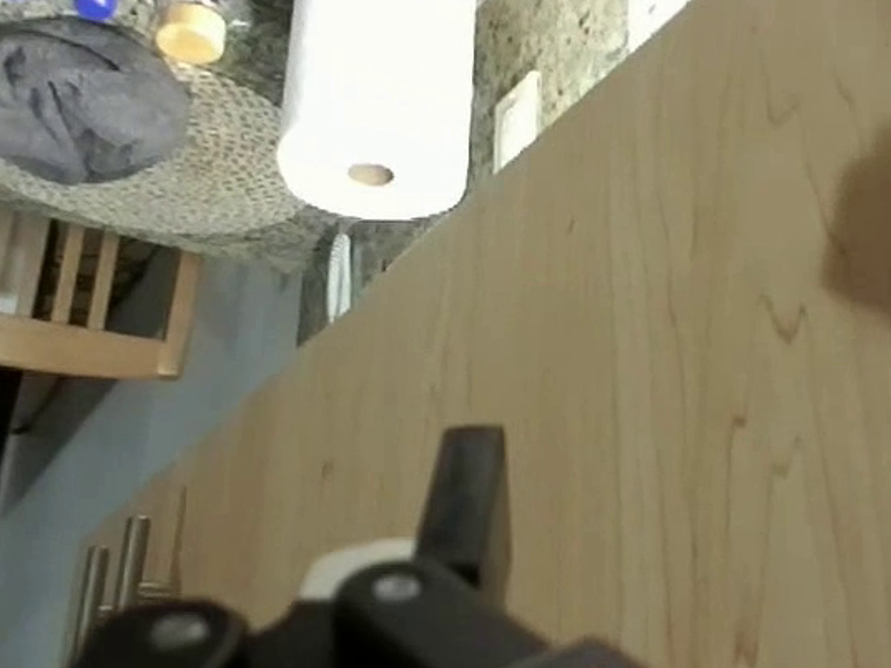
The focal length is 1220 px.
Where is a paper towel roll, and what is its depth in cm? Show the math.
Position in the image: (384, 14)
Edges: (293, 22), (472, 32)
Span in pixels = √((472 - 293)² + (32 - 22)²) = 179 px
Actual span ≈ 15.1 cm
Depth = focal length × actual span / span in pixels = 1220 × 15.1 / 179 = 102.9 cm
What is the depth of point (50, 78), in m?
1.097
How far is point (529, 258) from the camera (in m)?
0.378
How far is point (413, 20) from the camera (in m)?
1.020
